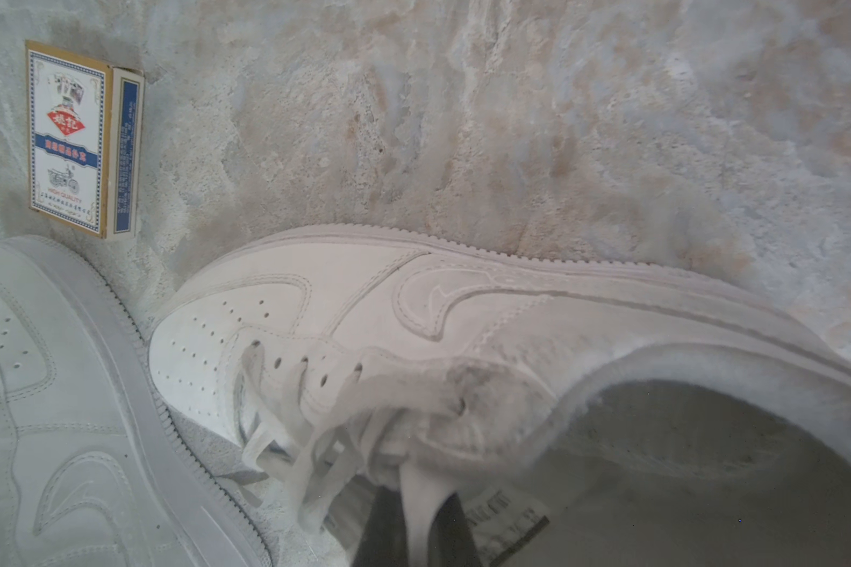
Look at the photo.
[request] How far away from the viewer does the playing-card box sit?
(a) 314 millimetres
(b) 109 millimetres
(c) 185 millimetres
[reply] c
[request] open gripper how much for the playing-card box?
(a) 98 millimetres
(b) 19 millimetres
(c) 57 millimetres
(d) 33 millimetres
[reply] c
